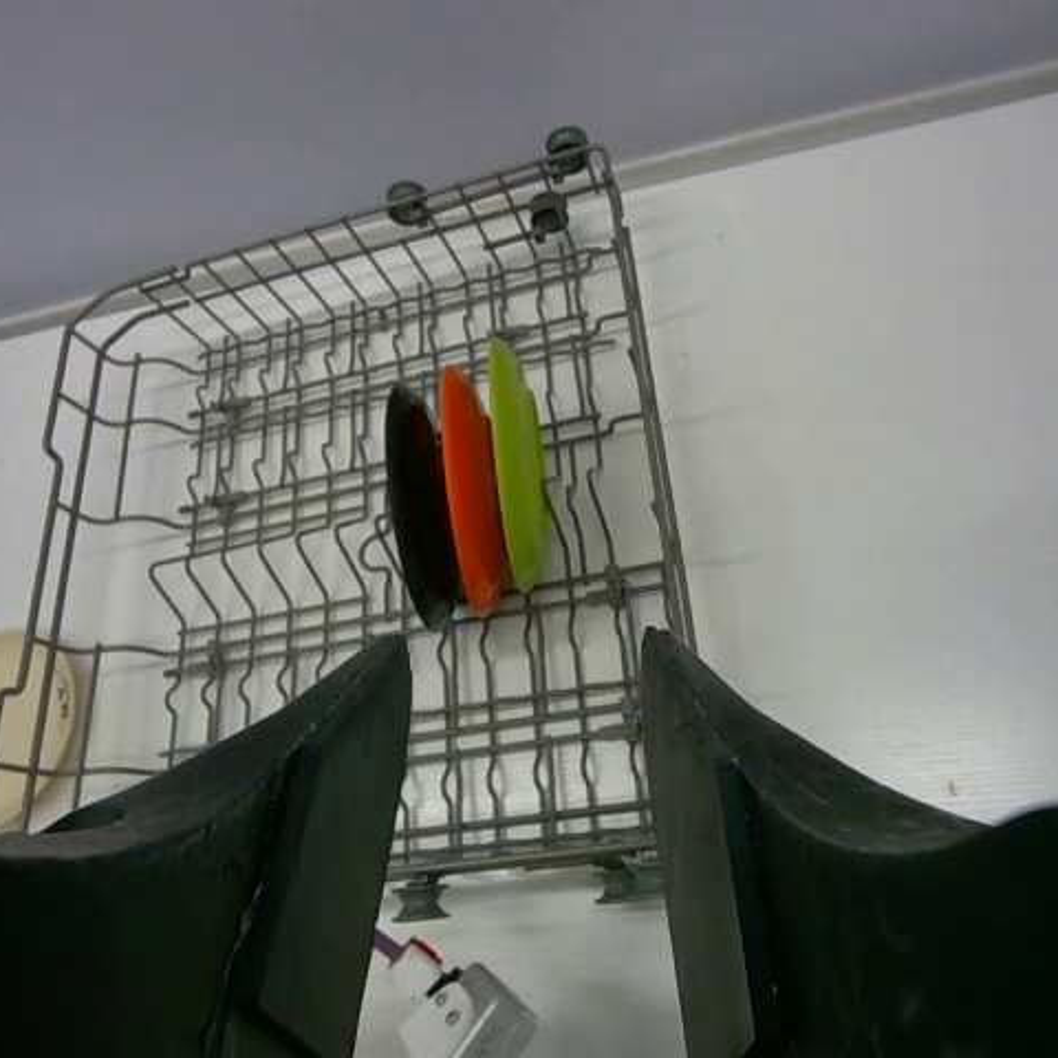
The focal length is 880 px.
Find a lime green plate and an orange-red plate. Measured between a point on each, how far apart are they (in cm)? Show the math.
Lime green plate: at (519, 452), depth ≈ 45.1 cm
Orange-red plate: at (470, 472), depth ≈ 44.8 cm
Difference in the image plane ≈ 2.7 cm
Depth difference = 45.1 - 44.8 = 0.3 cm
Straight-line distance = √(difference in the image plane² + depth difference²) = √(2.7² + 0.3²) = 2.7 cm
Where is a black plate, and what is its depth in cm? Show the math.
Pixel: (415, 490)
Edges: (402, 385), (435, 626)
Size in pixels = √((435 - 402)² + (626 - 385)²) = 243 px
Physical size ≈ 13.6 cm
Depth = focal length × physical size / size in pixels = 880 × 13.6 / 243 = 49.3 cm
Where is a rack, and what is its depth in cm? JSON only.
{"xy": [214, 560], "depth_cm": 64.4}
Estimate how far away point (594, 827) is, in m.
0.494
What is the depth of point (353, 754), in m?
0.109
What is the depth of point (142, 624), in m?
0.643
